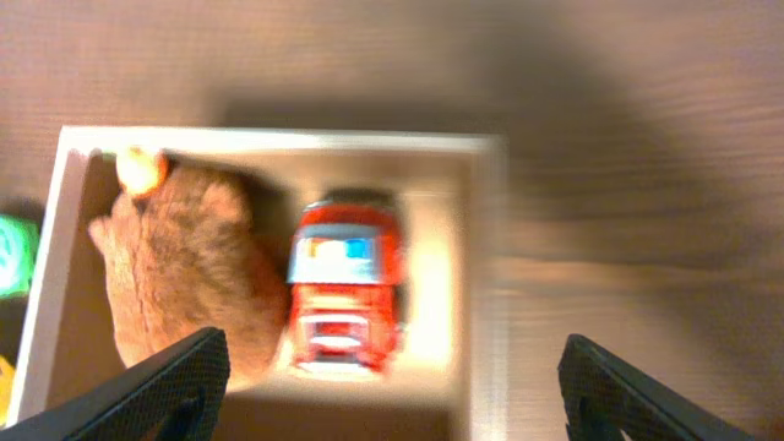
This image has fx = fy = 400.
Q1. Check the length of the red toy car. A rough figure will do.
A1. 85 millimeters

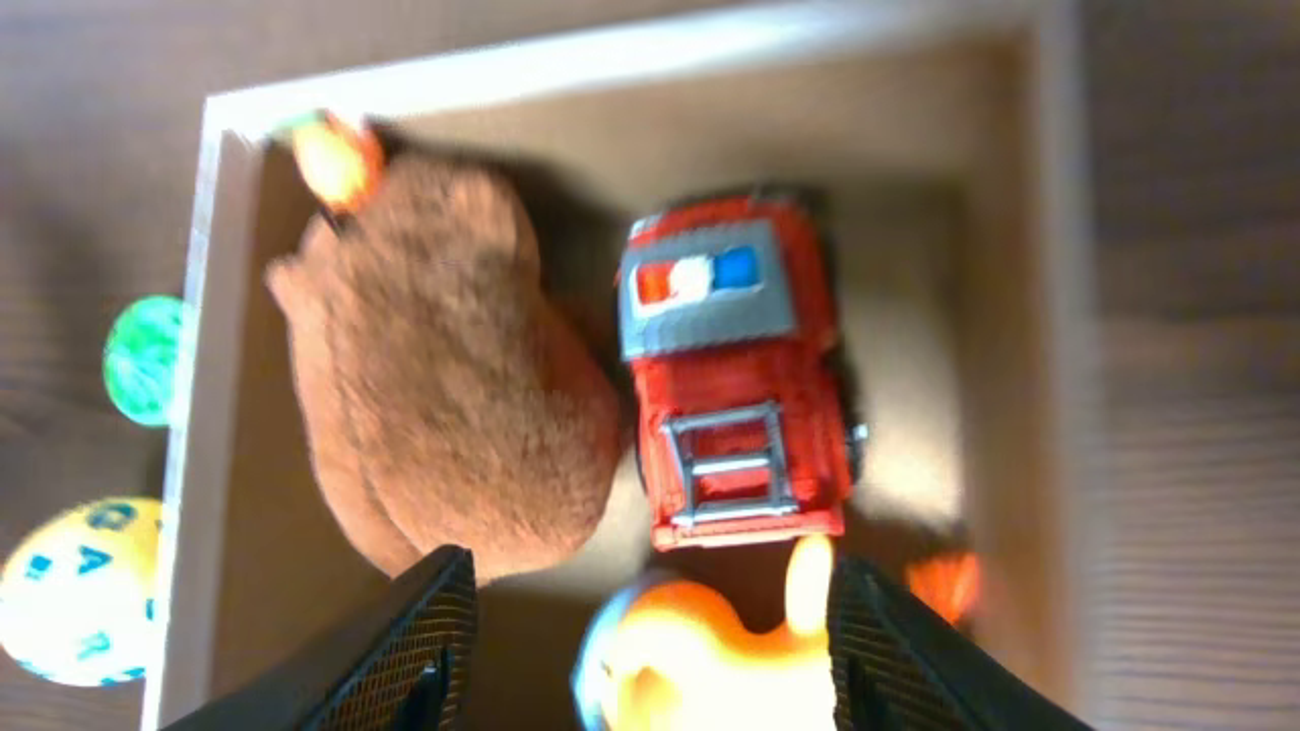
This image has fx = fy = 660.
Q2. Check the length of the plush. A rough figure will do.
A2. 94 millimeters

